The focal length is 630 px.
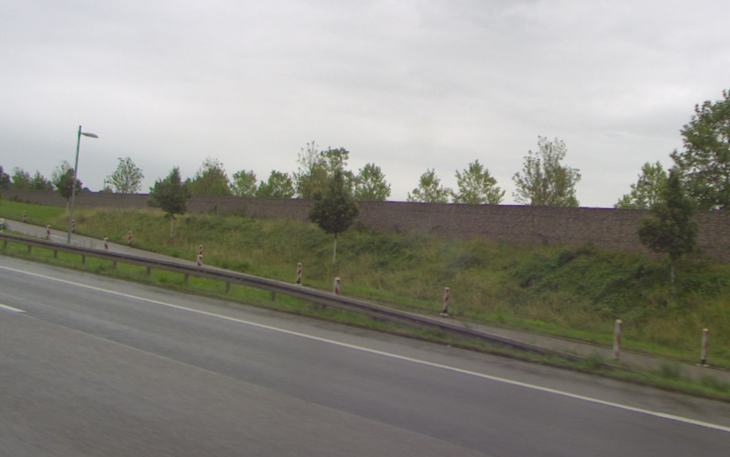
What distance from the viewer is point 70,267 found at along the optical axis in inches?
937

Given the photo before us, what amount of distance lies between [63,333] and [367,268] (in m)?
27.6

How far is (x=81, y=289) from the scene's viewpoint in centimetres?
1624

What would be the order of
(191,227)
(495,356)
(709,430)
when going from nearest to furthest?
(709,430) < (495,356) < (191,227)

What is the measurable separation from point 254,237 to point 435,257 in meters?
16.7

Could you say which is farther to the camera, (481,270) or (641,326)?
(481,270)

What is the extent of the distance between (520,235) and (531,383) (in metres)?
23.9

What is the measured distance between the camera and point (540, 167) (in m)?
35.1

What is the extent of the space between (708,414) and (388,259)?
27940 millimetres

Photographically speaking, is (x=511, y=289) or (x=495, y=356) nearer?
(x=495, y=356)

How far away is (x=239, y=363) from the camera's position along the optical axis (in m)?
8.50

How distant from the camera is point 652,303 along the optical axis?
2386 centimetres

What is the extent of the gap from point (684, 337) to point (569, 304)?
17.7 feet

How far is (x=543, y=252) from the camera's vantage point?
3029 cm

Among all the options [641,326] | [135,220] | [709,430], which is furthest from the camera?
[135,220]

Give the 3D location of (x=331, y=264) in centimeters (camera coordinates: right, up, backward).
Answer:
(-186, -203, -3745)

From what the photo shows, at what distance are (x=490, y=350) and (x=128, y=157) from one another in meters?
74.8

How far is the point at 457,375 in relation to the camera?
31.5ft

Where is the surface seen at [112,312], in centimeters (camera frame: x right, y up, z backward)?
(-460, -153, -1233)

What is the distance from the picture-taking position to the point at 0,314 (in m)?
10.4

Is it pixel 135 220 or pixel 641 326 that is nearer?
pixel 641 326

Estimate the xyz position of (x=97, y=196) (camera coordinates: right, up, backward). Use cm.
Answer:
(-3115, 343, -8020)

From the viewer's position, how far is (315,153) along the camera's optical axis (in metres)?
51.6
